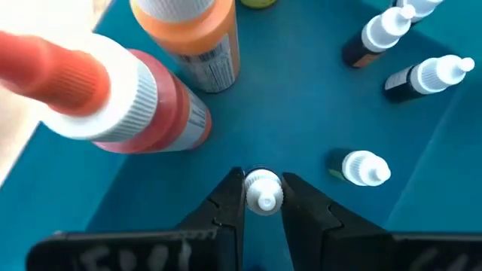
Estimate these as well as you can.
A gripper closing on the white cap at <367, 172> needs an opening of about 2.2 cm.
The camera sees the orange bottle at <190, 25> at a depth of 7.7 cm.
